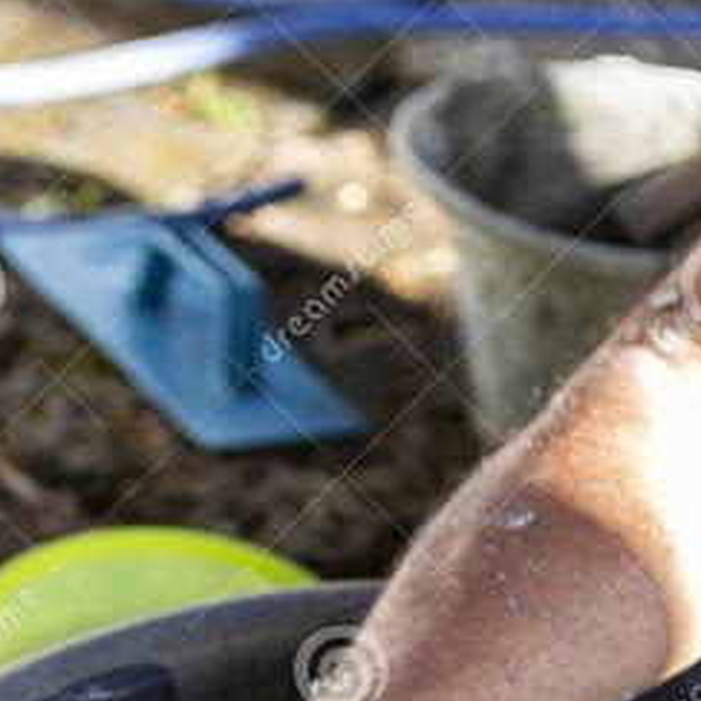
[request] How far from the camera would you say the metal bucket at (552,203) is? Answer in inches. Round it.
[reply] 77 inches.
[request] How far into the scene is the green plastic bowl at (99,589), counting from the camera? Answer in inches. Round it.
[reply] 66 inches.
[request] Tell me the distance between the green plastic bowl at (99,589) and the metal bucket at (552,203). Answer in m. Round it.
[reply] 0.43 meters.
